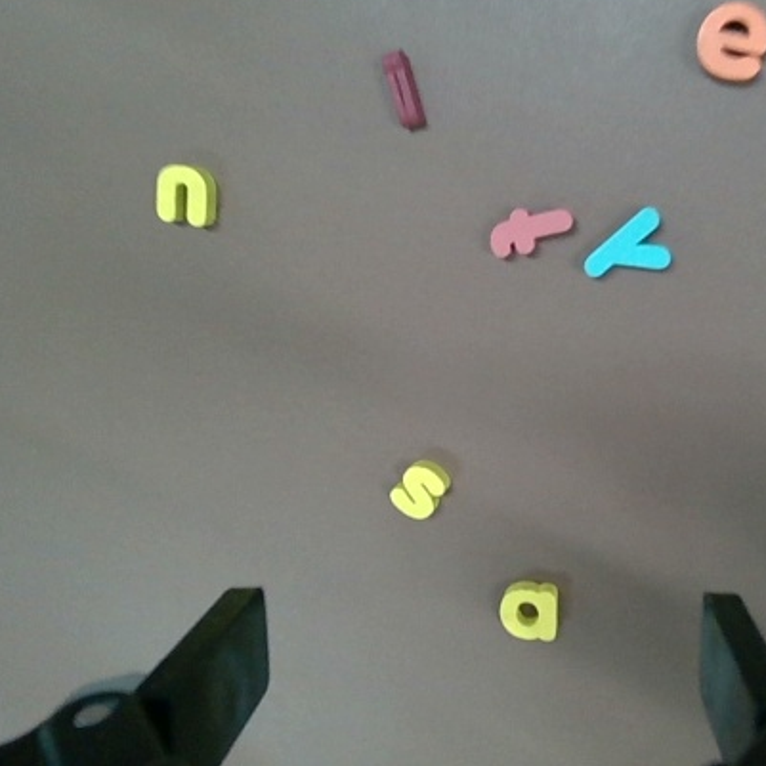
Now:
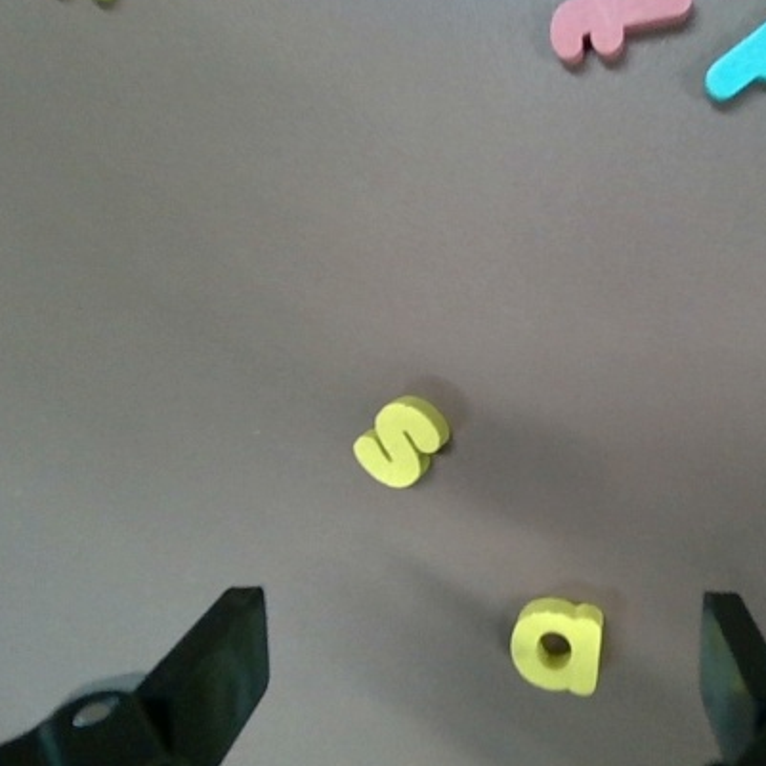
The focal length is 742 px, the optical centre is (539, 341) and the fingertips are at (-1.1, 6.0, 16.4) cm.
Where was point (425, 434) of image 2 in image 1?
[435, 484]
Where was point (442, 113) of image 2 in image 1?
[428, 288]
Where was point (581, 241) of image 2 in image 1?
[521, 359]
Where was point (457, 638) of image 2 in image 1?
[465, 609]
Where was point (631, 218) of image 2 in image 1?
[549, 345]
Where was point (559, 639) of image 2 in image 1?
[530, 606]
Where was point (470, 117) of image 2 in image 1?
[446, 289]
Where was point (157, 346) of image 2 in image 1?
[255, 439]
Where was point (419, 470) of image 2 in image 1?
[432, 507]
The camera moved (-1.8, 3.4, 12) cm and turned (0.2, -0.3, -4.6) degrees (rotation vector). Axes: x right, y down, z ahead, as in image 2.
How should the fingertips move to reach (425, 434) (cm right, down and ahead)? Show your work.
In image 1: (435, 484)
Lens distortion: small
Without the rotation = (435, 484) rotated by (-0.2, 0.3, 4.6) degrees = (428, 478)
Shift in y = 478 - 434 = 44 px
Pixels from centre = 478 - 341 = 137 px
Depth = (focal length × move down - pixels from centre × move ahead) / shift = (742 × 3.4 - 137 × 12) / 44 = (2522.8 - 1644) / 44 = 878.8 / 44 = 20.0 cm
Right of the camera = (x - centre x) × depth / focal length = (425 - 539) × 20.0 / 742 = -3.1 cm
Down from the camera = (y - centre y) × depth / focal length = (434 - 341) × 20.0 / 742 = 2.5 cm
From the fingertips = (right, down, depth) - fingertips = (-3.1, 2.5, 20.0) - (-1.1, 6.0, 16.4) = (-2.0, -3.5, 3.6) cm
If I closed now, would that point be between the fingertips? no
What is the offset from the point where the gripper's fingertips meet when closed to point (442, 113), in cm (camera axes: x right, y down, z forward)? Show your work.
In image 1: (428, 288)
Lens distortion: small
Without the rotation = (428, 288) rotated by (-0.2, 0.3, 4.6) degrees = (436, 282)
Shift in y = 282 - 113 = 169 px
Pixels from centre = 282 - 341 = -59 px
Depth = (focal length × move down - pixels from centre × move ahead) / shift = (742 × 3.4 - (-59) × 12) / 169 = (2522.8 - (-708)) / 169 = 3230.8 / 169 = 19.1 cm
Right of the camera = (x - centre x) × depth / focal length = (442 - 539) × 19.1 / 742 = -2.5 cm
Down from the camera = (y - centre y) × depth / focal length = (113 - 341) × 19.1 / 742 = -5.9 cm
From the fingertips = (right, down, depth) - fingertips = (-2.5, -5.9, 19.1) - (-1.1, 6.0, 16.4) = (-1.4, -11.9, 2.7) cm
If I closed now, would that point be between the fingertips? no
